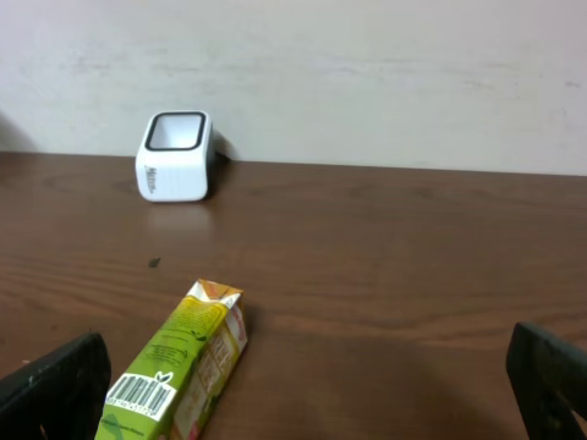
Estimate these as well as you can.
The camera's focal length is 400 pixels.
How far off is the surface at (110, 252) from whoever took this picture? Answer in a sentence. I'd say 16.7in.
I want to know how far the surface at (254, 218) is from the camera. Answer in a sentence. I'd estimate 19.0in.
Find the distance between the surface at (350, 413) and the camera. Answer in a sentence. I'd say 10.3in.
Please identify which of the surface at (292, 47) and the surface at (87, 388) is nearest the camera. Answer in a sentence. The surface at (87, 388) is closer.
